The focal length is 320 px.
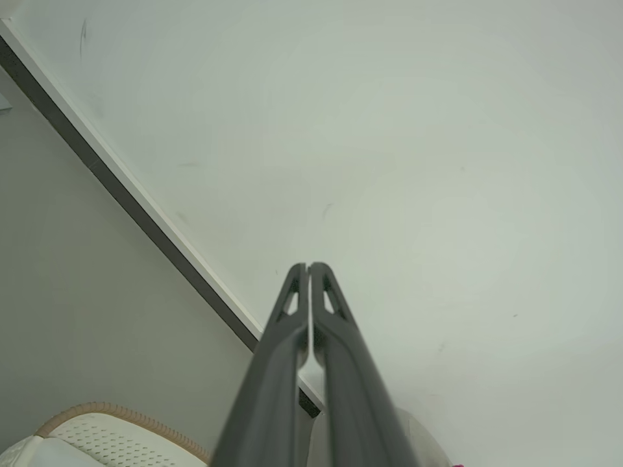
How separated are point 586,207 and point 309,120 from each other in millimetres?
496

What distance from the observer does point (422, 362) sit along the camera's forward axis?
0.753 m

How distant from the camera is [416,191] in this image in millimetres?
566

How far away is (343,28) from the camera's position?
467mm

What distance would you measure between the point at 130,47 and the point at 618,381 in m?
1.217

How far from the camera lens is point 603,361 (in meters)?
0.683

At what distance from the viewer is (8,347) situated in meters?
0.384

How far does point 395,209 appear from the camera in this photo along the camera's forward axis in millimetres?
586

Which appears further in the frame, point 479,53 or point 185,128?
point 185,128

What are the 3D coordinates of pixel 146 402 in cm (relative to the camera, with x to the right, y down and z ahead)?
(-28.2, 29.0, 51.1)

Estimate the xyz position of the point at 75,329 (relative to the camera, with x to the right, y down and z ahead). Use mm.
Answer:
(-369, 150, 465)

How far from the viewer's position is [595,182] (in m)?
0.522

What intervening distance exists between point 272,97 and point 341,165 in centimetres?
15.8

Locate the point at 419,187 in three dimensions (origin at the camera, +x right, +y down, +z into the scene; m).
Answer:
(0.188, -0.079, 0.562)

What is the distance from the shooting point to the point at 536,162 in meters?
0.521

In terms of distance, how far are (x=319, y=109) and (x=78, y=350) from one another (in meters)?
0.537

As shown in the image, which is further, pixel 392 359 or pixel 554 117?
pixel 392 359

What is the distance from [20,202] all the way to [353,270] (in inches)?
23.32

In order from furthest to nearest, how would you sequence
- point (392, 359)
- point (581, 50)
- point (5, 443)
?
point (392, 359) > point (581, 50) > point (5, 443)

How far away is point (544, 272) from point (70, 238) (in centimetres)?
87.2

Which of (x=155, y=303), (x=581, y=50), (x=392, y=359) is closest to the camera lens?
(x=581, y=50)

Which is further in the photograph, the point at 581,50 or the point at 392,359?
the point at 392,359

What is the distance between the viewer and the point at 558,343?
67.9cm
